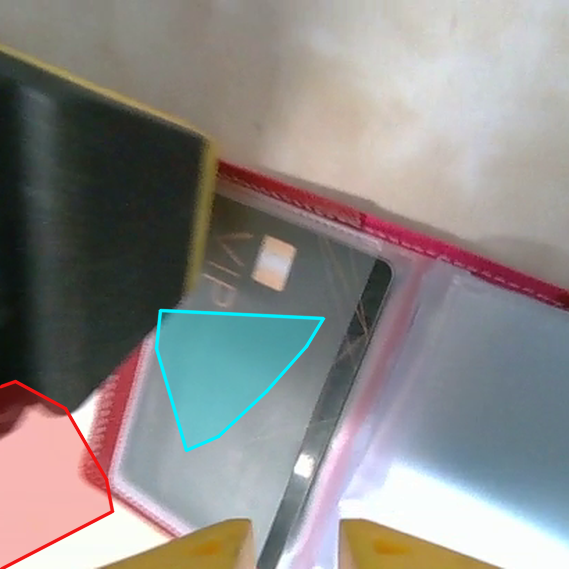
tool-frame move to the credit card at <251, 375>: 1.1cm to the left, 0.1cm up and 5.7cm forward.
